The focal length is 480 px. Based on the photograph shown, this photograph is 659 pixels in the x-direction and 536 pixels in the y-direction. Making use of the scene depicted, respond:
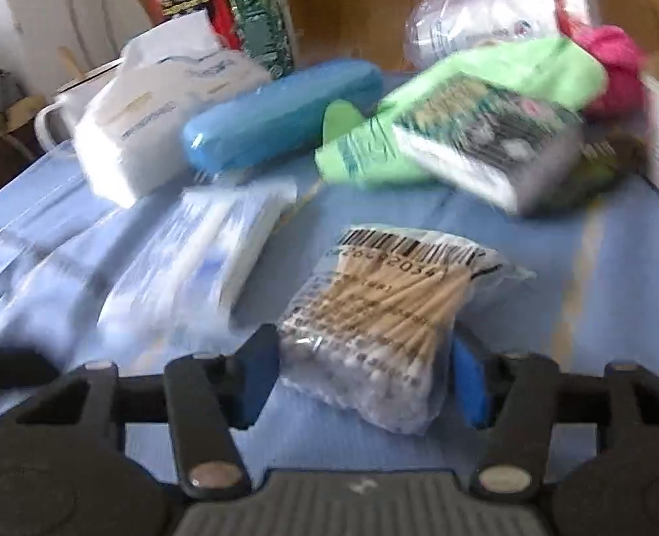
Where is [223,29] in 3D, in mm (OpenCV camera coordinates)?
(-109, -233, 438)

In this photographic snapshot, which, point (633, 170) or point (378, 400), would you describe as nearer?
point (378, 400)

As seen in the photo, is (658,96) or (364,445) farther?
(658,96)

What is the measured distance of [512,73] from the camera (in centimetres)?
26.7

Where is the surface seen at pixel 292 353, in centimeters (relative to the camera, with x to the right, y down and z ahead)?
(-1.1, 2.4, 13.9)

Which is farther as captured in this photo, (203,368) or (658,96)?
(658,96)

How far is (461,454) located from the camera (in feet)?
0.47

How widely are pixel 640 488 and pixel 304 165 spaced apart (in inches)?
11.74

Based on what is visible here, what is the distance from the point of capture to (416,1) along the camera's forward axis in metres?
0.45

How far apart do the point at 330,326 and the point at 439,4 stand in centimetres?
36.8

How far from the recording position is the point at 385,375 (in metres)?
0.12

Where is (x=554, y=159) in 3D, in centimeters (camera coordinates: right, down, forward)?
(10.6, -5.0, 21.0)

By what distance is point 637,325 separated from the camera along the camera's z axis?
0.17m

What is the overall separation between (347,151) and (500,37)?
0.19m

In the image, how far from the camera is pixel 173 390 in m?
0.08

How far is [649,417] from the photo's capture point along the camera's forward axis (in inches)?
2.82

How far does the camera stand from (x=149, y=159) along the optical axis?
0.33 metres

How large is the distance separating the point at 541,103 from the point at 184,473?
241mm

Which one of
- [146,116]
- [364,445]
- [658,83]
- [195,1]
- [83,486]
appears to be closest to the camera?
[83,486]

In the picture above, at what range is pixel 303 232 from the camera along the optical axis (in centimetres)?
27.1

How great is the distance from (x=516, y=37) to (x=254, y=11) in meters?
0.24

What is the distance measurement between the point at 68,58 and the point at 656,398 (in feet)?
2.77

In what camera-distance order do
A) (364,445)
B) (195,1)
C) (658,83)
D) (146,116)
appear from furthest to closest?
(195,1) → (146,116) → (658,83) → (364,445)
